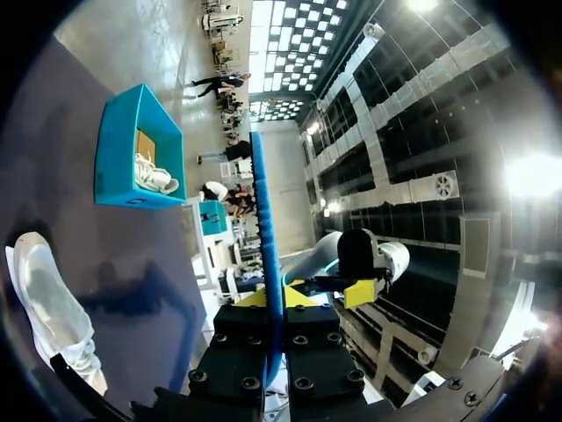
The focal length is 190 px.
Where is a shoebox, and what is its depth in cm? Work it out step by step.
Pixel: (212, 210)
Edges: (211, 200), (215, 234)
Apparent span = √((215 - 211)² + (234 - 200)²) = 34 px
Actual span ≈ 29.0 cm
Depth = focal length · actual span / apparent span = 190 · 29.0 / 34 = 162.1 cm
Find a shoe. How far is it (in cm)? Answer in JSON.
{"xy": [151, 178], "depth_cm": 44.0}
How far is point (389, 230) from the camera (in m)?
5.798
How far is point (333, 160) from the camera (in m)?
8.048
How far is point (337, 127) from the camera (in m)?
7.445
